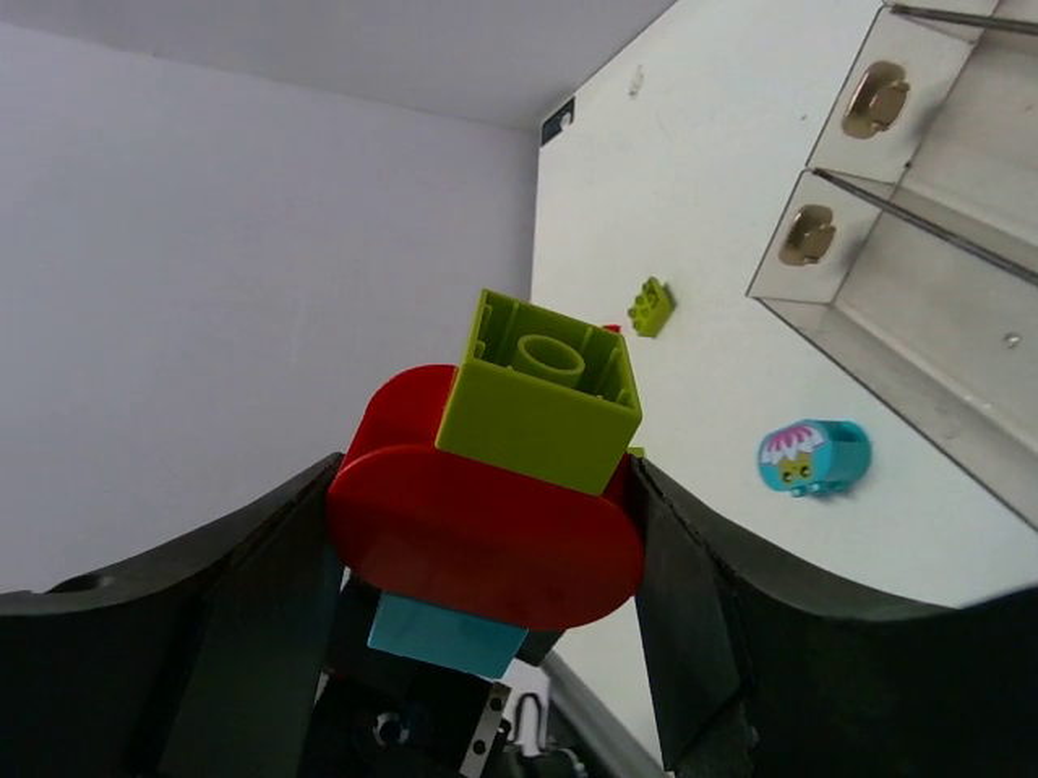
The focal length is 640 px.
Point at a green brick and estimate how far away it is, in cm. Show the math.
Pixel: (542, 406)
Endpoints: (460, 368), (638, 424)
Span in pixels = √((638 − 460)² + (424 − 368)²) = 187 px
True span ≈ 3.1 cm
Distance from the camera = focal length × true span / span in pixels = 640 × 3.1 / 187 = 10.6 cm
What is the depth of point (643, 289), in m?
0.595
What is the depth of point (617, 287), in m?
0.679
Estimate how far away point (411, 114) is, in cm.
88.3
